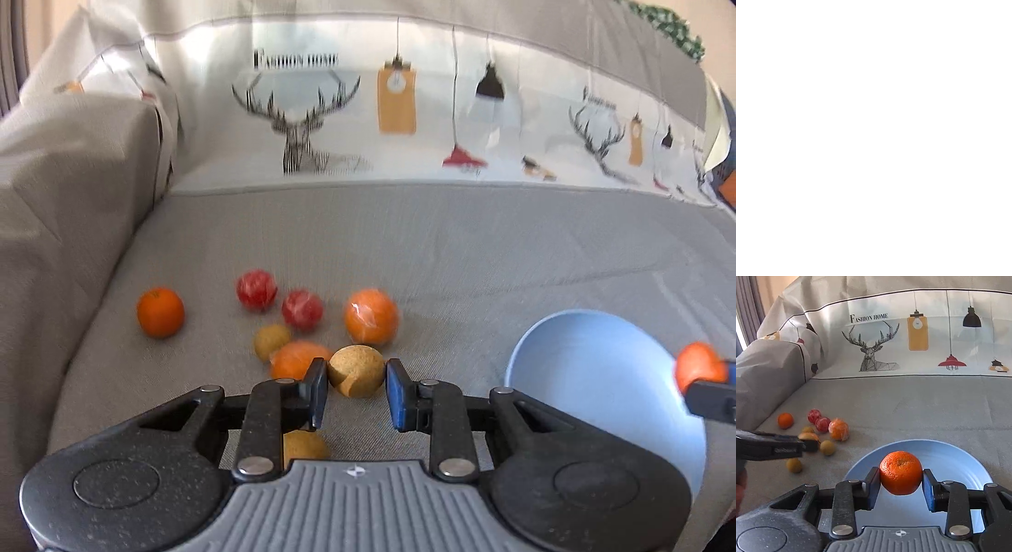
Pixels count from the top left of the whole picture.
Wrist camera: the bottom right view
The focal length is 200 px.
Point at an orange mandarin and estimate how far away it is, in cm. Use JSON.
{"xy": [900, 472], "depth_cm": 13.5}
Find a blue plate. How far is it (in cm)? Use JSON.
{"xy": [956, 460], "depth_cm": 27.7}
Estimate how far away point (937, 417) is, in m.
0.381
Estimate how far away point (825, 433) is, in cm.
38.4
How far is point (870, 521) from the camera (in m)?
0.231
